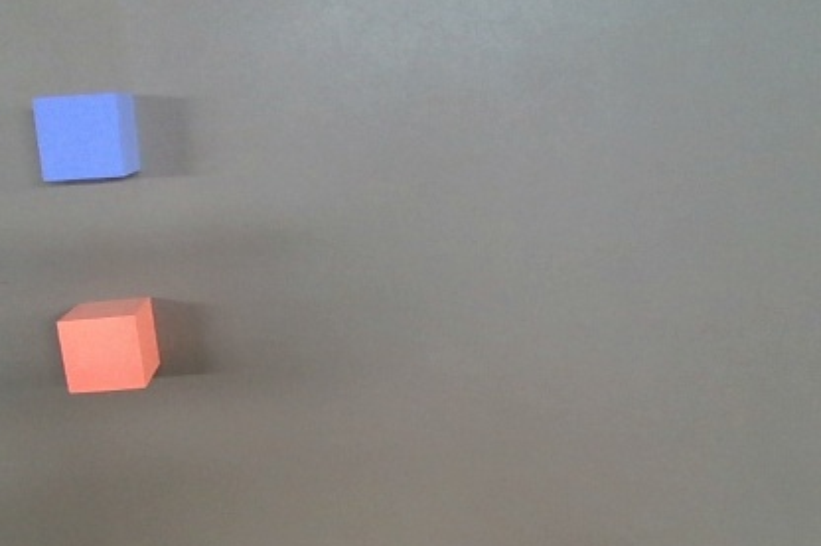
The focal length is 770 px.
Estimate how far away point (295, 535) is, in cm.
70.6
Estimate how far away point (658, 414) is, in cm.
67.4
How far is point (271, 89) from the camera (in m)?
0.599
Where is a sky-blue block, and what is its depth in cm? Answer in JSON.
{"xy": [85, 131], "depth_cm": 54.8}
